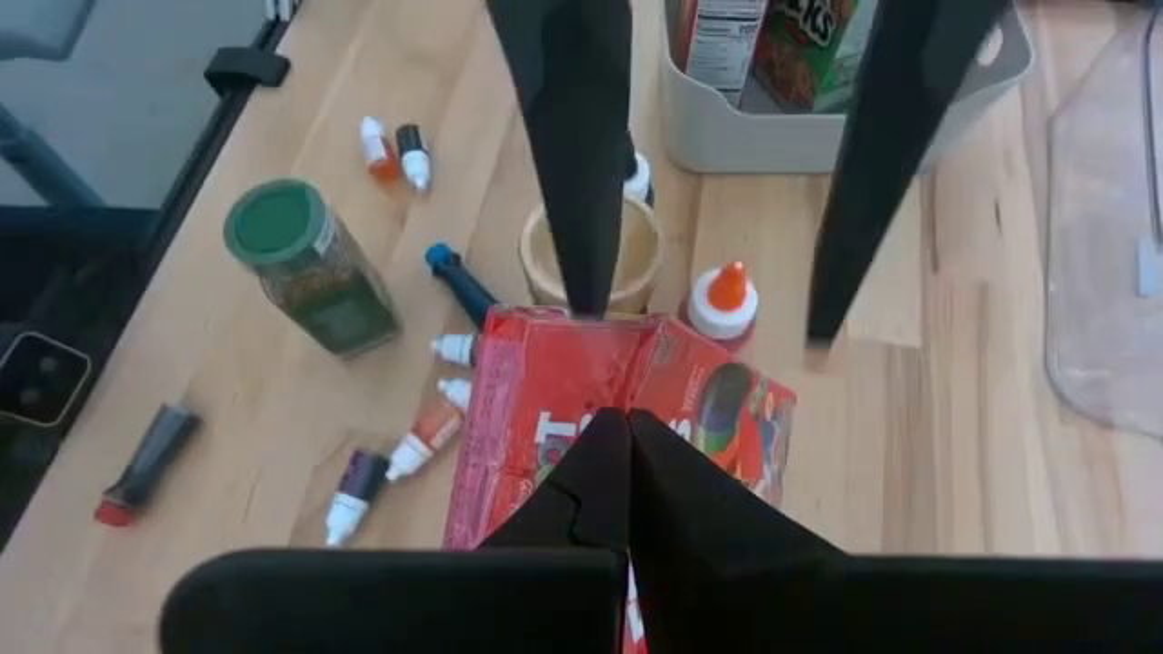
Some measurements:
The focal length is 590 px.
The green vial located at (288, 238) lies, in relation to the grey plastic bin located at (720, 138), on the left side of it in the image.
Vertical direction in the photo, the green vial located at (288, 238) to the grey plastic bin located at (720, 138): up.
